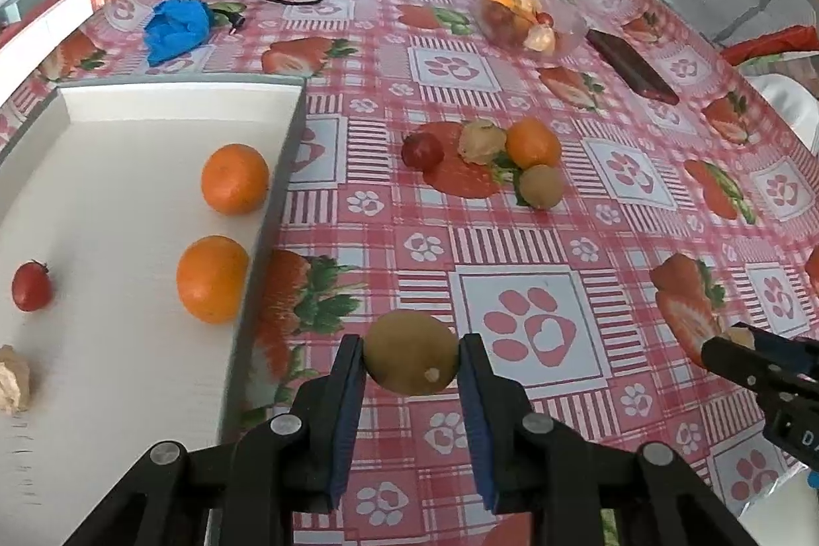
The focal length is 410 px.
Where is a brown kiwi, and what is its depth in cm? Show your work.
Pixel: (411, 353)
Edge pixels: (362, 353), (458, 353)
Apparent span = 458 - 362 = 96 px
Actual span: about 2.7 cm
Distance = focal length * actual span / apparent span = 410 * 2.7 / 96 = 11.5 cm
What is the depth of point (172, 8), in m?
0.318
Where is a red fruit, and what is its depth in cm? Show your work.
Pixel: (421, 149)
Edge pixels: (402, 144), (443, 158)
Apparent span = sqrt((443 - 402)^2 + (158 - 144)^2) = 43 px
Actual span: about 2.6 cm
Distance = focal length * actual span / apparent span = 410 * 2.6 / 43 = 24.8 cm
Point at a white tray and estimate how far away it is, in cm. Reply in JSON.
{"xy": [89, 204], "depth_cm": 18.6}
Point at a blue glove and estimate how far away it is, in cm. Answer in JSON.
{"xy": [176, 27], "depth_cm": 31.3}
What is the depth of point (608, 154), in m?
0.289
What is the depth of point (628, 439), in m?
0.155
